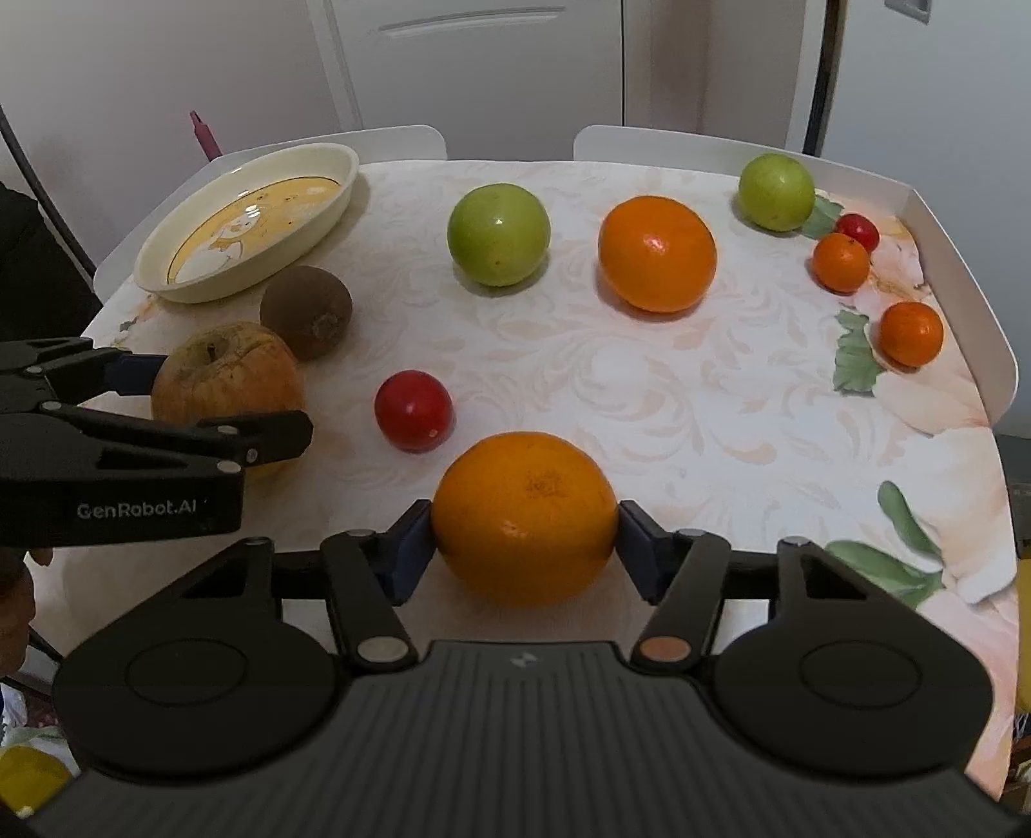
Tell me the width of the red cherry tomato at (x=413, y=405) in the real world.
Around 0.031 m, I'd say.
